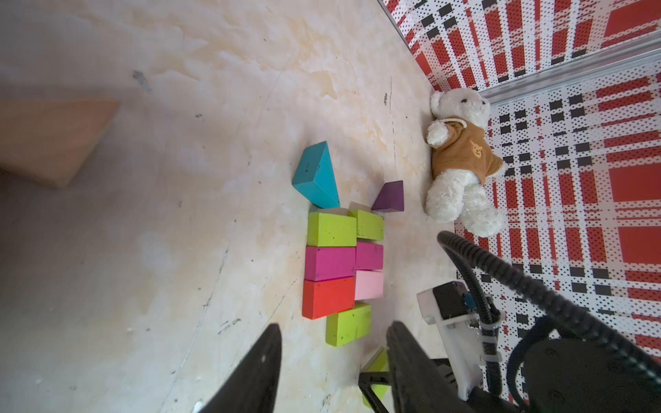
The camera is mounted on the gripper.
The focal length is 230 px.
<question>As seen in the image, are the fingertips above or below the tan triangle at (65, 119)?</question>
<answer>In the image, the fingertips are below the tan triangle at (65, 119).</answer>
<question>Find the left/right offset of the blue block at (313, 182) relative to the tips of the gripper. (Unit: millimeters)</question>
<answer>17 millimeters to the left.</answer>
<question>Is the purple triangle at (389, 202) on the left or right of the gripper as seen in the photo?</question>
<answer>Confirmed: right.</answer>
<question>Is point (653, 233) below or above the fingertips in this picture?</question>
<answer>In the picture, point (653, 233) is above the fingertips.</answer>
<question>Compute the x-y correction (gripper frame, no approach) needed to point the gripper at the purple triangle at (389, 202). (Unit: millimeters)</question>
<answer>It's 73 millimeters to the right and 48 millimeters down in the gripper's frame.</answer>
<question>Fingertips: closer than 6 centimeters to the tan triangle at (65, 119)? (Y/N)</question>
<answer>N</answer>
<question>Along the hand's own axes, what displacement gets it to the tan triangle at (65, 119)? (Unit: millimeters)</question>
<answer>The fingertips will meet the tan triangle at (65, 119) after a gripper-frame move of 104 millimeters to the left, 75 millimeters up and 32 millimeters forward.</answer>
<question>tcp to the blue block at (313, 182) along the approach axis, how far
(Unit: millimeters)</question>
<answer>118 millimeters.</answer>
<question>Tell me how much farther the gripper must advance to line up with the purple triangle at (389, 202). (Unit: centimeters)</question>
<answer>21.0 centimeters ahead.</answer>
